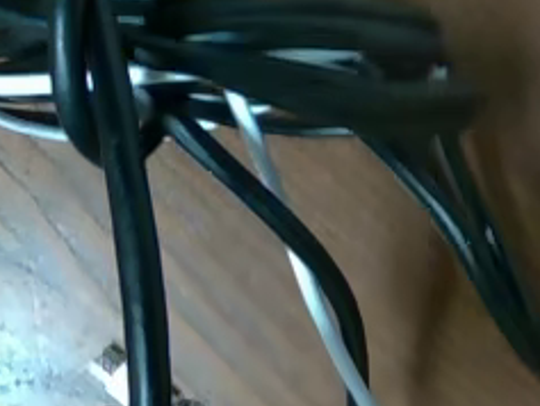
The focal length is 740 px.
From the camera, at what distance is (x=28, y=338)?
0.662 feet

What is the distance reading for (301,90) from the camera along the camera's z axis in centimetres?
11.0

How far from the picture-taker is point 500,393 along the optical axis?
0.662 ft

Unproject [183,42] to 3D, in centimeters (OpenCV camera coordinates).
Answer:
(-1.3, -2.3, 10.6)

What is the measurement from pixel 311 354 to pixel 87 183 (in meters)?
0.08

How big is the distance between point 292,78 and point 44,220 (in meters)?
0.12

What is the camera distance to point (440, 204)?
19.6 cm

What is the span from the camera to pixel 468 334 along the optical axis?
203 mm

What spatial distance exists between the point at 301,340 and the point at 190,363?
31mm

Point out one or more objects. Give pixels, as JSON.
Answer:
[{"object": "thin black rubber-sheathed cord", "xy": [135, 263]}]

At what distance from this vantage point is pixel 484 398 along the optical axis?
0.661 feet

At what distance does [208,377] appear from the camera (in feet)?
0.66

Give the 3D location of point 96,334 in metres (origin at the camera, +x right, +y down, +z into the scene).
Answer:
(-0.049, 0.037, 0.202)

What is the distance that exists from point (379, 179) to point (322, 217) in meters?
0.02

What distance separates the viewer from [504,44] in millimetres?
210
